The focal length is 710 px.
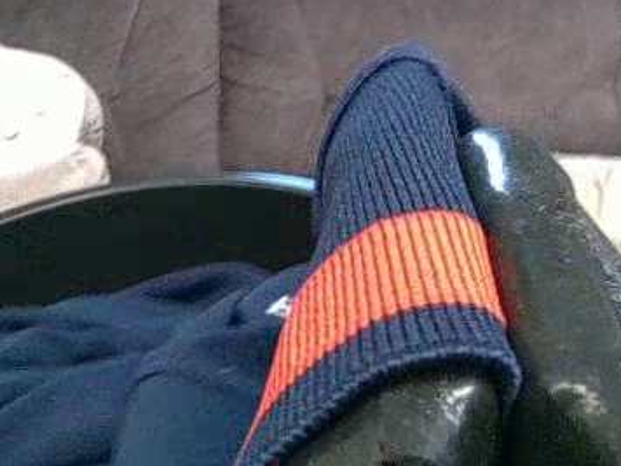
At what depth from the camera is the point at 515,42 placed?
0.941 metres

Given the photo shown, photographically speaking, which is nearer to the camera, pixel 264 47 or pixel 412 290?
pixel 412 290

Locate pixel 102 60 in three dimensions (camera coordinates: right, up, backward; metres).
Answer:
(-0.282, 0.236, -0.955)

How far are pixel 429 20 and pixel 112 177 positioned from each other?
48.4 centimetres

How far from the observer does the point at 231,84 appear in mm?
969

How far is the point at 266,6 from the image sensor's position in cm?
95.8

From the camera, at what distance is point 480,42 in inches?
37.00

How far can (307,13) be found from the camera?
0.950 meters

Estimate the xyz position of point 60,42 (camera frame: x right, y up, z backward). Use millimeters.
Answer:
(-337, 258, -950)

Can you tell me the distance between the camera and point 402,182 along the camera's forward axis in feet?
0.230

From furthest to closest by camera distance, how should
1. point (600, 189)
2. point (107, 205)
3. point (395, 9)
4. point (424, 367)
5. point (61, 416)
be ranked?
point (395, 9), point (600, 189), point (107, 205), point (61, 416), point (424, 367)

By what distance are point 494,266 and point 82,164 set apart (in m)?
0.782

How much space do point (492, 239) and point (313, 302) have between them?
0.059 feet

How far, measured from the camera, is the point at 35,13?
0.946m

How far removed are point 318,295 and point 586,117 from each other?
984 mm

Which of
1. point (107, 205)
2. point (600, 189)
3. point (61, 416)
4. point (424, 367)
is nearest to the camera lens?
point (424, 367)

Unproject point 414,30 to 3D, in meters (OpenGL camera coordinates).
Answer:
(0.144, 0.277, -0.940)

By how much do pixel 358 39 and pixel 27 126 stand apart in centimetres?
43.8

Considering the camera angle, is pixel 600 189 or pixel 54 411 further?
pixel 600 189

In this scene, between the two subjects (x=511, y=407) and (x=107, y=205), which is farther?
(x=107, y=205)

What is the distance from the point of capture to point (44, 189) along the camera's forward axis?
0.781 metres

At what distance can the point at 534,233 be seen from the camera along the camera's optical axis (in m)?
0.065
